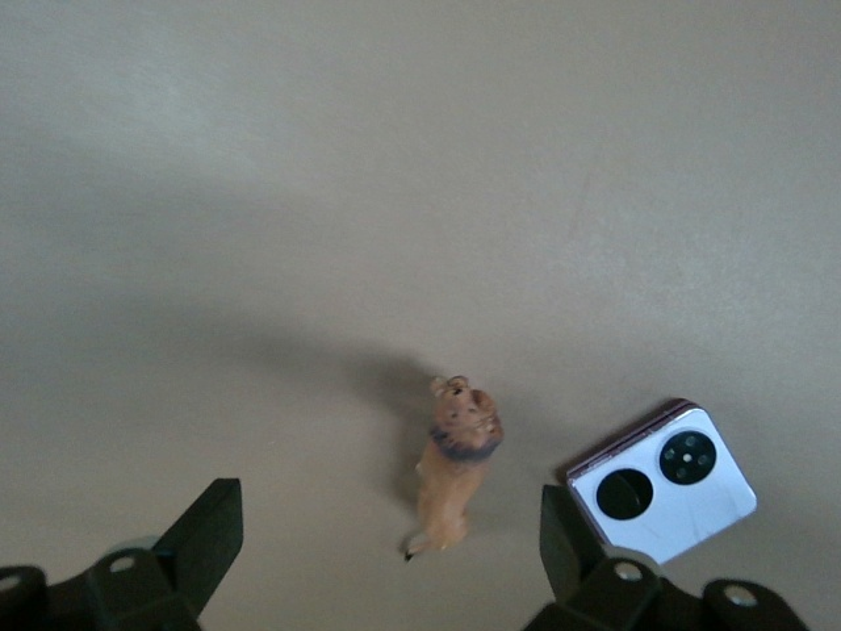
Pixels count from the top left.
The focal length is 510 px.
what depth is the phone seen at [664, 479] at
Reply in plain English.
Estimated at 11.1 inches.
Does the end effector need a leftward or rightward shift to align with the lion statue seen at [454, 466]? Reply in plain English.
Right.
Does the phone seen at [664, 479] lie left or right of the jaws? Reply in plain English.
Looks like right.
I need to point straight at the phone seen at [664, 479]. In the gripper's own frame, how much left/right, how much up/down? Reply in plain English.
Shift 5.7 inches right and 1.4 inches down.
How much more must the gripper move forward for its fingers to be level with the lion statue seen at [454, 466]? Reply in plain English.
Roughly 2.8 inches ahead of the tips.
